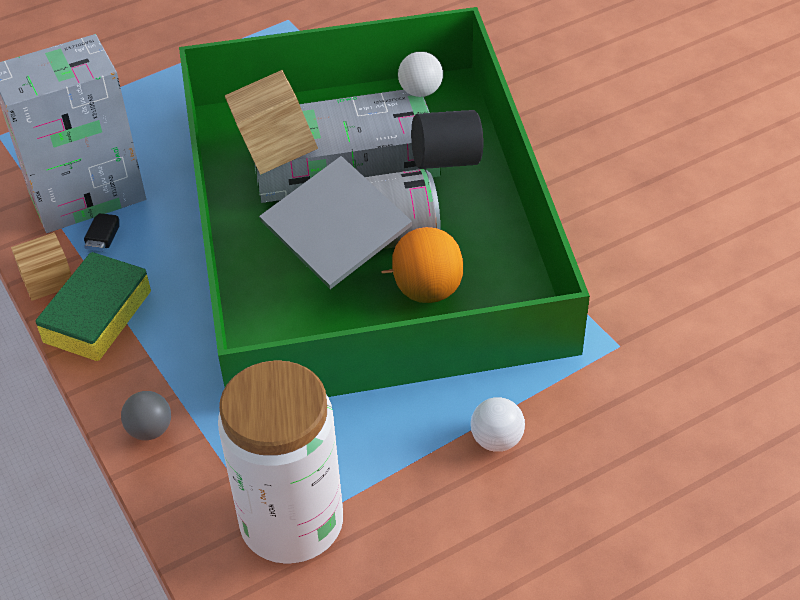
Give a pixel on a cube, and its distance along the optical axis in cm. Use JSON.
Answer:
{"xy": [271, 122], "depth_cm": 116.3}

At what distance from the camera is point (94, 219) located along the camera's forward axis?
3.989ft

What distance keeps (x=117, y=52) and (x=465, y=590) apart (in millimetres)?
739

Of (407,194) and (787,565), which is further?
(407,194)

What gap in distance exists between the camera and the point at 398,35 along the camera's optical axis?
4.321 feet

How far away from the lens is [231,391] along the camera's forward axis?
897 millimetres

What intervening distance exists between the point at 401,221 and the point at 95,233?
0.961 ft

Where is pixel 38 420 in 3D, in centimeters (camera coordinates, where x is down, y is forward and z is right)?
(20.0, 217.2, -60.0)

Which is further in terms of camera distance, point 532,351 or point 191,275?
point 191,275

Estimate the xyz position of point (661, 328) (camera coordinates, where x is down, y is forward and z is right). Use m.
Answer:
(0.025, 1.126, 0.225)

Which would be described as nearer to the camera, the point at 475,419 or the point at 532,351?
the point at 475,419

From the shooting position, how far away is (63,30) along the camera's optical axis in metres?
1.431

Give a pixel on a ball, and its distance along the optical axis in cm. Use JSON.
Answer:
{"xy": [497, 424], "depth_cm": 101.4}

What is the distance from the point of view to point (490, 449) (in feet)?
3.371

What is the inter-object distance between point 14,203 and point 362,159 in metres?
0.338

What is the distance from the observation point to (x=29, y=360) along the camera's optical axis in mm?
2259

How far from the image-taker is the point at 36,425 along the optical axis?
216.5 centimetres

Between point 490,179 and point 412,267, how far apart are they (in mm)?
188

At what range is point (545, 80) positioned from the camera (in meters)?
1.354
